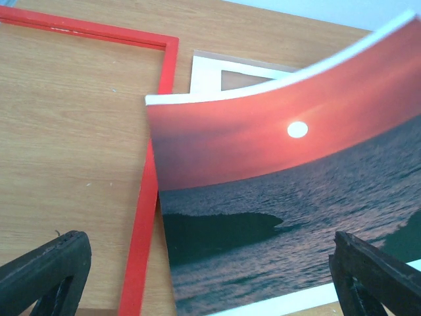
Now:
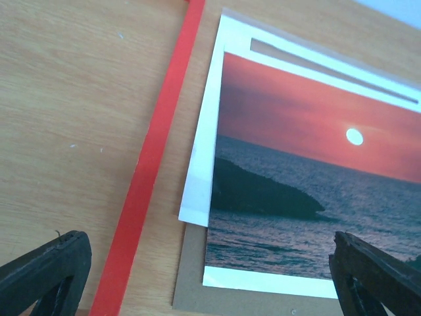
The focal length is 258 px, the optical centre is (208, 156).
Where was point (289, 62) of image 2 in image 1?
[257, 84]
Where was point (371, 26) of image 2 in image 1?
[328, 38]
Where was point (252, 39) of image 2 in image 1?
[222, 70]
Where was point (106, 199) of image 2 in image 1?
[119, 222]
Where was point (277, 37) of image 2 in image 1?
[243, 65]
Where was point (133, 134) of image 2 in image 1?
[134, 167]
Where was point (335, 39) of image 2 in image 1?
[296, 56]
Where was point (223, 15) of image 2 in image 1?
[195, 56]
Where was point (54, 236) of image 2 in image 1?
hidden
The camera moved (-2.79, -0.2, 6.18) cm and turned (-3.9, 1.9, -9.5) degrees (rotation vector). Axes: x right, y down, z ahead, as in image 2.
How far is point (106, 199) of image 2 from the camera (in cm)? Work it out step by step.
In image 1: (119, 222)
Lens distortion: small
Corrected for the turn = (119, 222) rotated by (3.9, -1.9, 9.5) degrees = (102, 188)
Disparity in y = 188 - 199 = -11 px
Pixels from centre = 188 - 156 = 32 px
Depth = (focal length × move down - pixels from centre × move ahead) / disparity = (258 × (-0.2) - 32 × 6.18) / (-11) = (-51.6 - 197.76) / (-11) = -249.36 / (-11) = 22.7 cm
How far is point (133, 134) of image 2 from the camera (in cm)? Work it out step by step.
In image 1: (134, 167)
Lens distortion: small
Corrected for the turn = (134, 167) rotated by (3.9, -1.9, 9.5) degrees = (125, 136)
Disparity in x = 125 - 133 = -8 px, too small to triangulate
Estimated depth ≈ 26.3 cm
